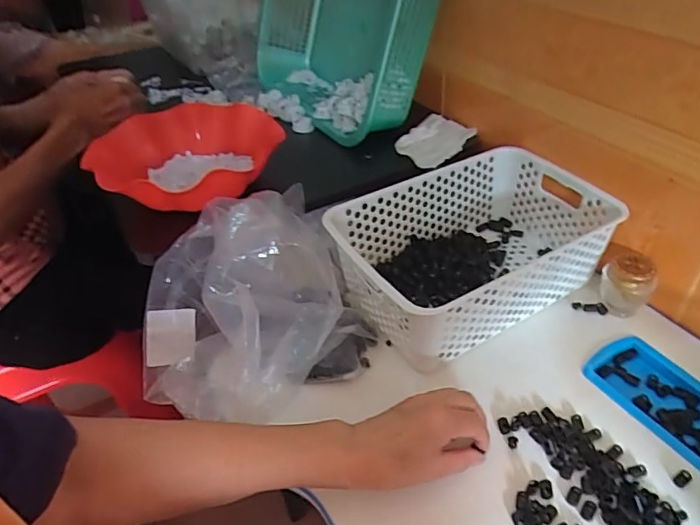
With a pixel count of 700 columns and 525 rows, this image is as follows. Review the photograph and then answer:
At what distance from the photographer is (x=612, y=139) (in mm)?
586

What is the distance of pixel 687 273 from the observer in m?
0.544

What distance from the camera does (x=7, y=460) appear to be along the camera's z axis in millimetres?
315

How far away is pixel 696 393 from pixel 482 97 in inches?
21.96

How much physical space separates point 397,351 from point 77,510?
1.075ft

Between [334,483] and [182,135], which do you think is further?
[182,135]

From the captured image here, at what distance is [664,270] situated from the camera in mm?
565

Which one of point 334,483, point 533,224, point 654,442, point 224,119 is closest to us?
point 334,483

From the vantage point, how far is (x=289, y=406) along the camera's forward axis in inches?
21.78

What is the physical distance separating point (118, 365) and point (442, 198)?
2.010 feet

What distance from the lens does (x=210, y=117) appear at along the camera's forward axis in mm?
807

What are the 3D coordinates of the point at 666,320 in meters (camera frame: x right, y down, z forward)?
(0.383, 0.071, 0.570)

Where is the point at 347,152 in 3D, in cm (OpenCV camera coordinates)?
(-0.3, -17.2, 78.2)

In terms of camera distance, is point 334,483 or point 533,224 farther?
point 533,224

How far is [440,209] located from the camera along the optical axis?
2.273ft

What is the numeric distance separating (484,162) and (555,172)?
10.0 centimetres

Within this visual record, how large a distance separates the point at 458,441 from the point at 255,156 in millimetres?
483

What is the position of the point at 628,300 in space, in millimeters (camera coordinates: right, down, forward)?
(339, 47, 578)

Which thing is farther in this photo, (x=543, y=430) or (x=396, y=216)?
(x=396, y=216)

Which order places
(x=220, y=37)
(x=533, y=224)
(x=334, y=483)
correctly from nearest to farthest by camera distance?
(x=334, y=483) → (x=533, y=224) → (x=220, y=37)

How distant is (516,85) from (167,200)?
0.571 metres

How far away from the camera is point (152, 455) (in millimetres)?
382

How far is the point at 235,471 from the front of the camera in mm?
393
